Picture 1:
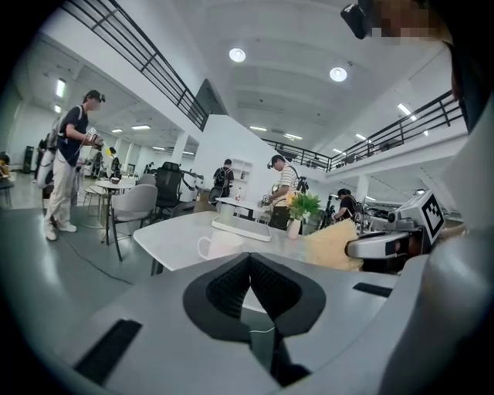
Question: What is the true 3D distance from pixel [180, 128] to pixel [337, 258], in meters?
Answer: 3.99 m

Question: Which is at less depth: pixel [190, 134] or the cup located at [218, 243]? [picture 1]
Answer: the cup located at [218, 243]

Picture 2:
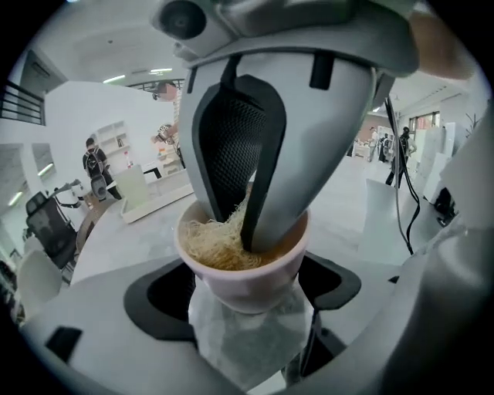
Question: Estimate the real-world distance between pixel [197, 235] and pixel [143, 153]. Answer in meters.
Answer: 3.41 m

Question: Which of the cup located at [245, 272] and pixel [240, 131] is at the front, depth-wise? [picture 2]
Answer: the cup located at [245, 272]

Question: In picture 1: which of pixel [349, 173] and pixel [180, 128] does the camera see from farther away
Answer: pixel [349, 173]

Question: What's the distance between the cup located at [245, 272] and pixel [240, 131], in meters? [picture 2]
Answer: 0.10 m

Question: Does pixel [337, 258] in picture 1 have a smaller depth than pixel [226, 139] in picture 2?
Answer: no

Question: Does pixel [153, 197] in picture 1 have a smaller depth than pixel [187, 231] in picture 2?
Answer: no

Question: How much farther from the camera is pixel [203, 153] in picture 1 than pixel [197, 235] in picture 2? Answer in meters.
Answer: 3.70 m

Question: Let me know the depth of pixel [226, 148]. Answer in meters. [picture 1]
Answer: 3.69 m

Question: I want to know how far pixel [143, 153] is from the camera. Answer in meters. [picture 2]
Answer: 2.15 m

